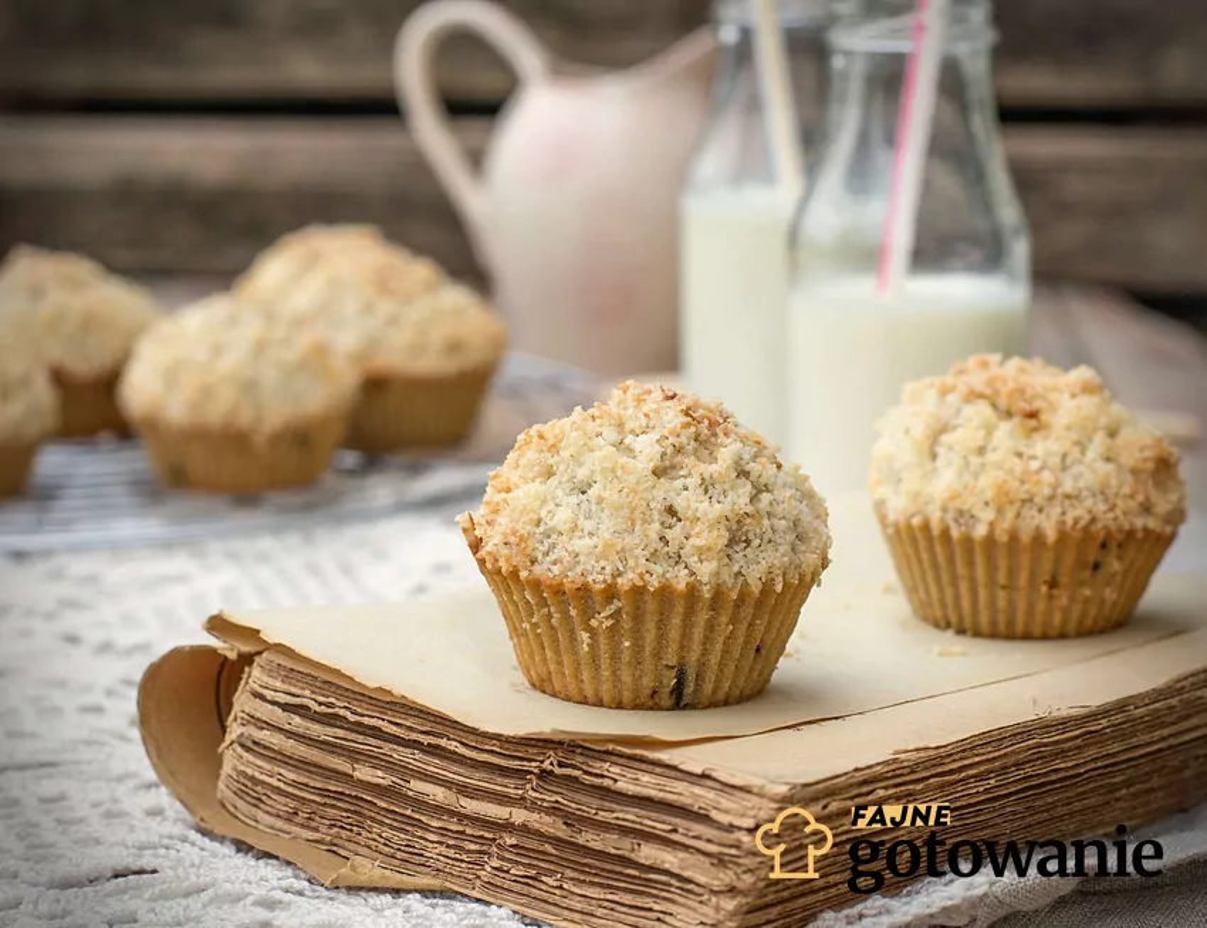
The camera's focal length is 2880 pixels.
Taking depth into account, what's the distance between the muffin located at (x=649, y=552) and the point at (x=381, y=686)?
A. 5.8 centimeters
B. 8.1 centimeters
A
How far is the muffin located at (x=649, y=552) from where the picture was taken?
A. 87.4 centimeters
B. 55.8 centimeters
B
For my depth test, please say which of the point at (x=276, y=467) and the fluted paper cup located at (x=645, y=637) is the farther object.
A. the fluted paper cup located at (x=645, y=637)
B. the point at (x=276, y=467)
B
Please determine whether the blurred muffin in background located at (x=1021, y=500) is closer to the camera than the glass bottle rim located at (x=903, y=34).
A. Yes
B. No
A
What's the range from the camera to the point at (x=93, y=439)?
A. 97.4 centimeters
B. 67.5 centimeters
A
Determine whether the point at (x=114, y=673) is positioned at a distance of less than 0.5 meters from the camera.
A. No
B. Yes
A
